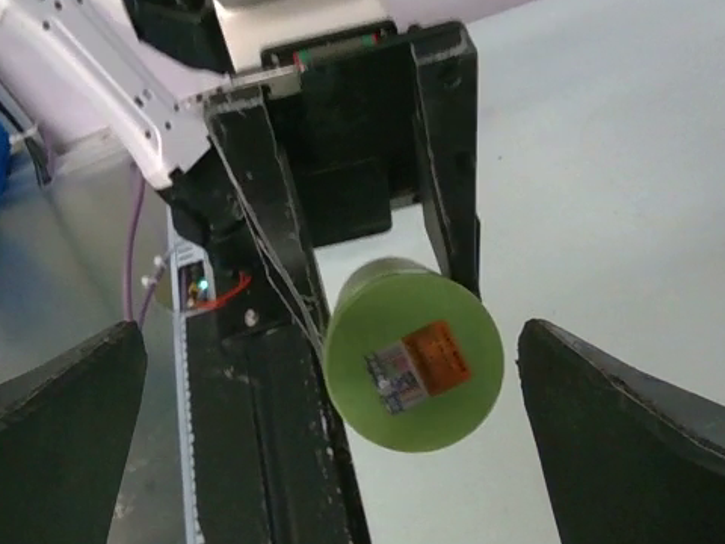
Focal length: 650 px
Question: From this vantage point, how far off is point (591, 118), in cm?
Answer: 67.4 cm

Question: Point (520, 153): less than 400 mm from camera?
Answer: No

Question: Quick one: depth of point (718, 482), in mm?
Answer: 74 mm

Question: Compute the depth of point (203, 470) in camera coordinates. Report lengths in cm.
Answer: 54.3 cm

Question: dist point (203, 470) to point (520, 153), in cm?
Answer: 43.2 cm

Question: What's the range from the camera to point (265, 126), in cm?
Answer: 21.6 cm

